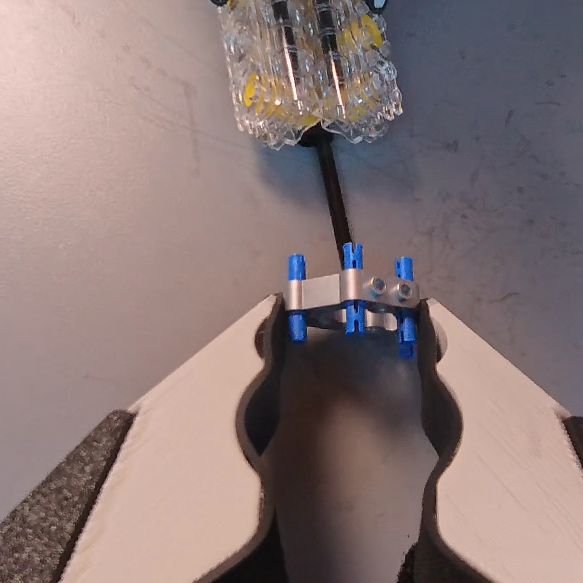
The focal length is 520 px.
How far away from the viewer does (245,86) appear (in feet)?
0.528

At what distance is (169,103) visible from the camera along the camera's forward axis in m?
0.174

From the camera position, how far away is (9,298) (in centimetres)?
14.7

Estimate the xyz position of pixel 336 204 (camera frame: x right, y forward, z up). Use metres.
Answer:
(0.016, 0.169, 0.026)

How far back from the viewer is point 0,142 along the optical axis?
0.528ft

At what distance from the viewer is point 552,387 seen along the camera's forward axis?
0.163m

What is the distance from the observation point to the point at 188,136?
17.1cm

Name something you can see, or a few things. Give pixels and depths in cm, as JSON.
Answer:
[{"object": "grey beam", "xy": [351, 288], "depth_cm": 12.9}]

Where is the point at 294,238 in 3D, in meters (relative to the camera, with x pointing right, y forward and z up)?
(0.003, 0.166, 0.015)

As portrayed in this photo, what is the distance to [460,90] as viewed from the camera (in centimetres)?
19.5

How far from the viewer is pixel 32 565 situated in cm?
6.9

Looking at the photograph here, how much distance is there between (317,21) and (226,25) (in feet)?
0.087
